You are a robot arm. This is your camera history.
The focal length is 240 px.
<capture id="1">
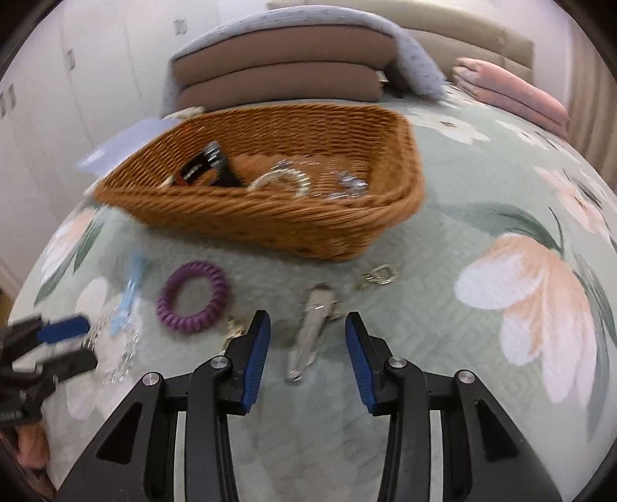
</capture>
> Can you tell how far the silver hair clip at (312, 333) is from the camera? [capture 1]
125mm.
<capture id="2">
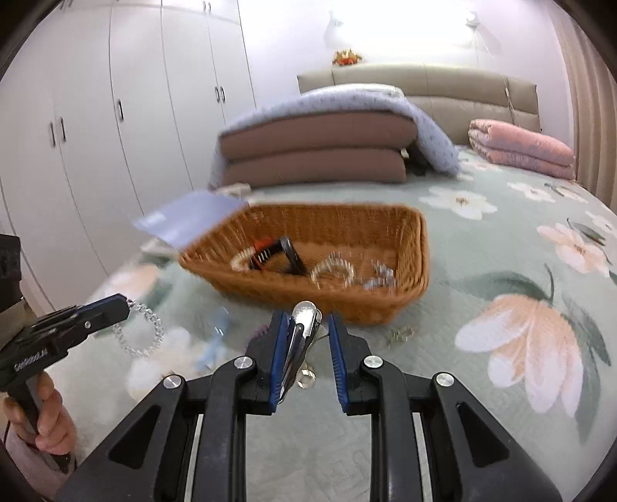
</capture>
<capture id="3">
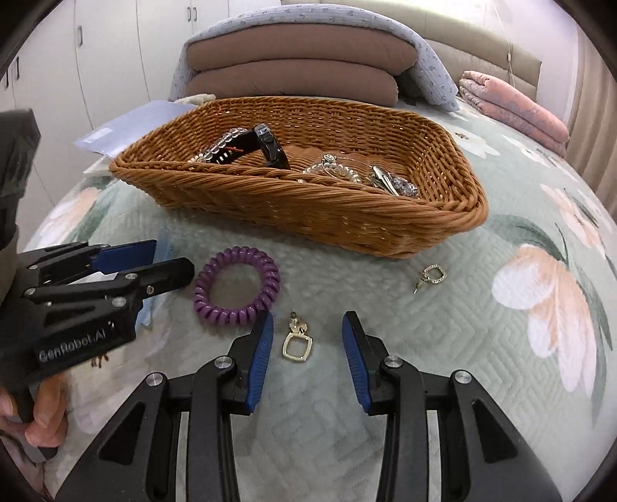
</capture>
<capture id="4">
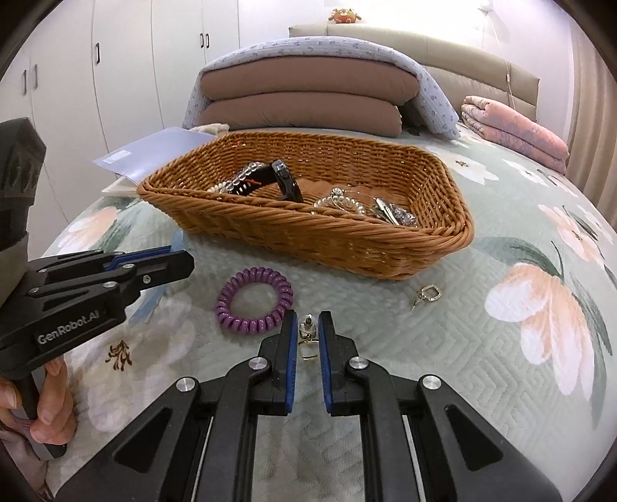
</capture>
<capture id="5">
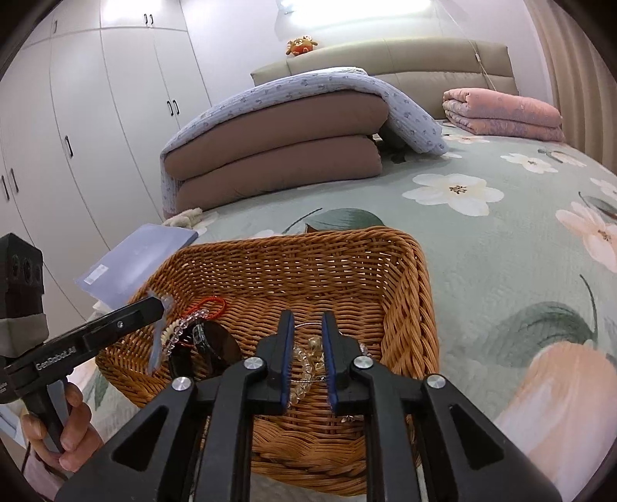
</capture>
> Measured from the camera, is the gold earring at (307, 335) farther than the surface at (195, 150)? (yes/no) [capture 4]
No.
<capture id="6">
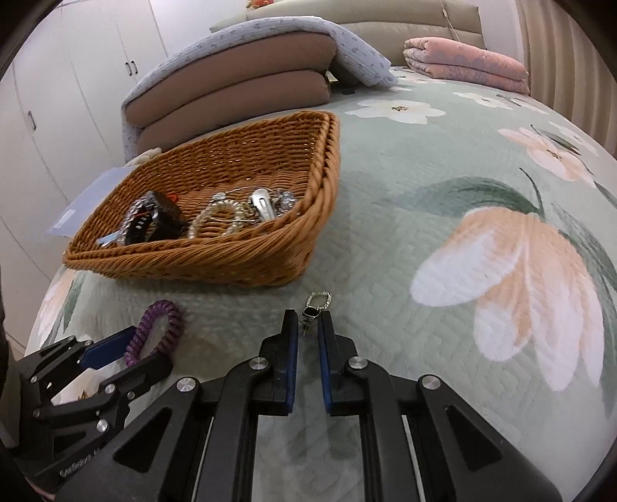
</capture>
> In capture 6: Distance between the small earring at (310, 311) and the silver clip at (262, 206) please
87mm.
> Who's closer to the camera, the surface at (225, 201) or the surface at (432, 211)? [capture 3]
The surface at (432, 211).
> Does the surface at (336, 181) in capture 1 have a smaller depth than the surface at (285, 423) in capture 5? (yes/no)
No.
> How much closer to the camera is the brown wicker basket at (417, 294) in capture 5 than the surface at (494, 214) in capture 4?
126mm.
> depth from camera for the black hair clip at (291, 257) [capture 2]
257mm.
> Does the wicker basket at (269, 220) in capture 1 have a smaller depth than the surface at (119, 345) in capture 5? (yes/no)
Yes.
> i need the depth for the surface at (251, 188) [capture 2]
772mm.
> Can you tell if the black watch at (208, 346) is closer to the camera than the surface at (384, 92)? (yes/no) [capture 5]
Yes.
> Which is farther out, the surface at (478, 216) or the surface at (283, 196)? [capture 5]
The surface at (283, 196).
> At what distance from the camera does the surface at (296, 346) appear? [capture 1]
123mm.
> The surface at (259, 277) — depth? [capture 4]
171mm.
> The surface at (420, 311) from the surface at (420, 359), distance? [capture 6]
28mm.
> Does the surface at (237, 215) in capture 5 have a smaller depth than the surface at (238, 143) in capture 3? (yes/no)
No.
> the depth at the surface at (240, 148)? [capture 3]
184mm.
